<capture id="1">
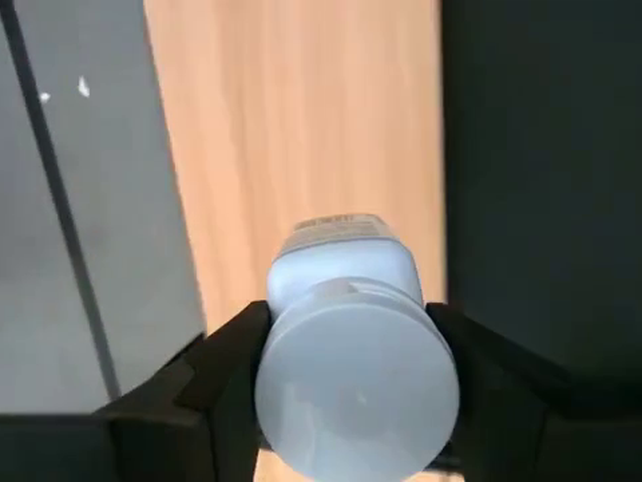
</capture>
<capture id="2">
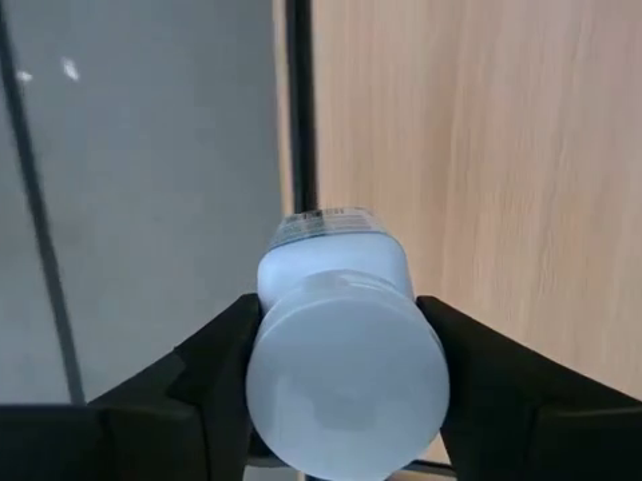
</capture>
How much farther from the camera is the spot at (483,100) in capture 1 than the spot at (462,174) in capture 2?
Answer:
8.5 cm
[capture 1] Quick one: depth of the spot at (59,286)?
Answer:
171.7 cm
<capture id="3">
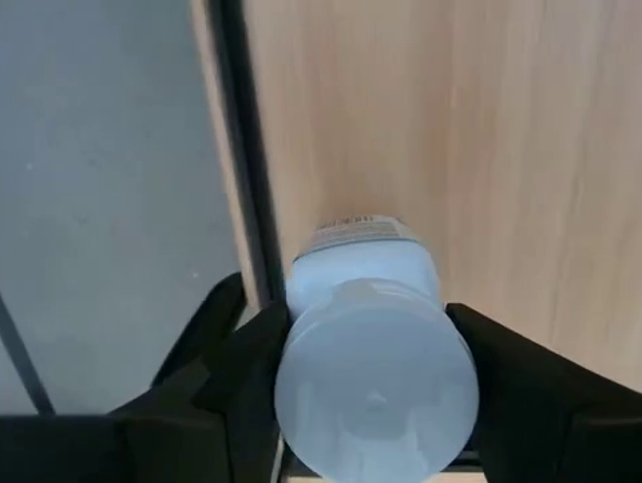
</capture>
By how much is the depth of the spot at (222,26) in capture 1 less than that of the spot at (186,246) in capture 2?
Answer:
100.8 cm
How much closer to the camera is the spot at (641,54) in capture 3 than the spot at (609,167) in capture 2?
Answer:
6.6 cm
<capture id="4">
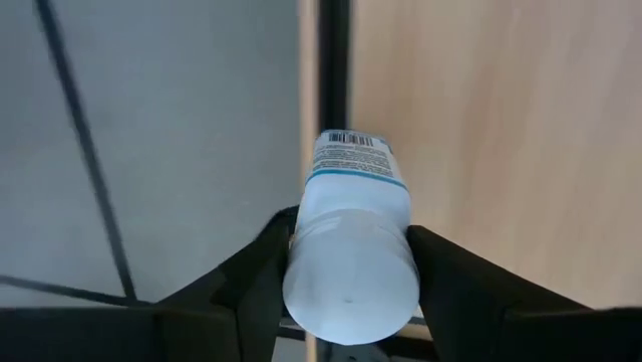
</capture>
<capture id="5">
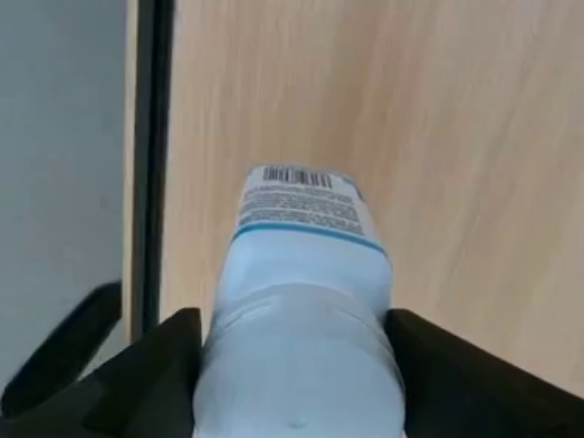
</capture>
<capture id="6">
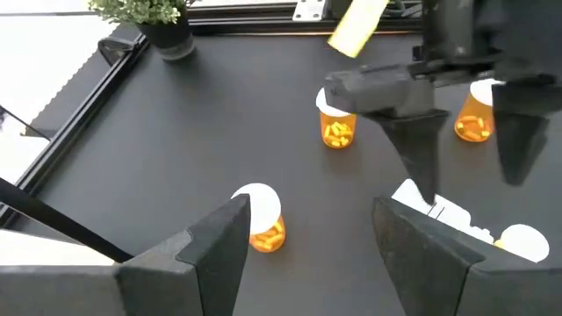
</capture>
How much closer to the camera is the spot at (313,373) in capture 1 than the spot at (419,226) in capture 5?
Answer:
9.9 cm
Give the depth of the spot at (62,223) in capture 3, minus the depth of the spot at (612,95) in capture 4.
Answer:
76.7 cm
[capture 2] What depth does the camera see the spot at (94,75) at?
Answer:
121.5 cm
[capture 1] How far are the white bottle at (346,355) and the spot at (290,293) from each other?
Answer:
2.5 cm
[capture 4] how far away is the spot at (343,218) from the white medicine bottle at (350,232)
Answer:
0.6 cm
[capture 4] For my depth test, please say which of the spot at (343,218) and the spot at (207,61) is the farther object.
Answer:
the spot at (207,61)
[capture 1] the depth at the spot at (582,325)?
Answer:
31.4 cm
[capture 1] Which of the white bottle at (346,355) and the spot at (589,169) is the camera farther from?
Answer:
the spot at (589,169)
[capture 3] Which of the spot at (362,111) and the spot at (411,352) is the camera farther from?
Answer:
the spot at (362,111)
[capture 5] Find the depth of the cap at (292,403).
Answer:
8.6 cm
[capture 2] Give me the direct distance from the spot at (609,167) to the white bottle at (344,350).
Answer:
17.4 cm
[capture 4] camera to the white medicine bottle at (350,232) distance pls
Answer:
8.7 cm
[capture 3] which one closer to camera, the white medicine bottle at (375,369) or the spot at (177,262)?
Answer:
the white medicine bottle at (375,369)
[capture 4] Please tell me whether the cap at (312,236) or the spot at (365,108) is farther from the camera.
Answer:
the spot at (365,108)
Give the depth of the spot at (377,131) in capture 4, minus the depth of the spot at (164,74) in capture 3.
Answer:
-57.4 cm
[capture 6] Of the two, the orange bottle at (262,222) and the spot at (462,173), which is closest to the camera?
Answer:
the orange bottle at (262,222)
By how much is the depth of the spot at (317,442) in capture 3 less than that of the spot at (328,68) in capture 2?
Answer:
12.2 cm
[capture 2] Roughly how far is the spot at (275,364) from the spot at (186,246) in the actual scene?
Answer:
127.7 cm
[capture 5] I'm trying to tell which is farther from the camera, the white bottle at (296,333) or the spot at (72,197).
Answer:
the spot at (72,197)
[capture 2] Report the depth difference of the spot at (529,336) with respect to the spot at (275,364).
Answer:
13.9 cm
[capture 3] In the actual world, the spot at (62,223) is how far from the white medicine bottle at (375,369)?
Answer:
97.9 cm
